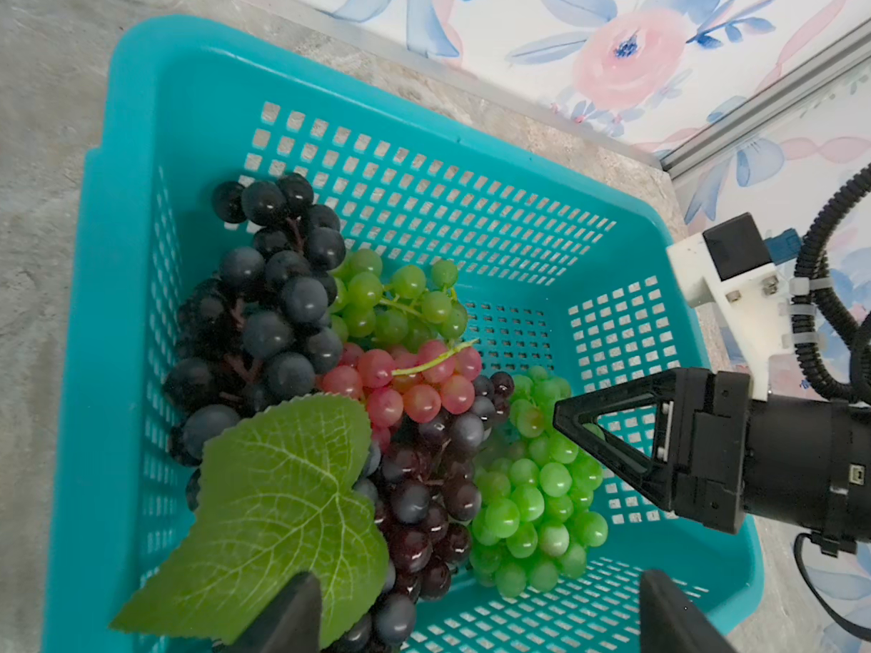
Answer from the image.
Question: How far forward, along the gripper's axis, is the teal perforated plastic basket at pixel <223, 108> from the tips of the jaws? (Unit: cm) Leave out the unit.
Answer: 14

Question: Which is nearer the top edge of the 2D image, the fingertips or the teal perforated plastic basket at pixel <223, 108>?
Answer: the teal perforated plastic basket at pixel <223, 108>

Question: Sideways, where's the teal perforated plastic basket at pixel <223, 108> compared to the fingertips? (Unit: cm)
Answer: left: 10

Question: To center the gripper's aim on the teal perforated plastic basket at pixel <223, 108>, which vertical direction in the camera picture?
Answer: up

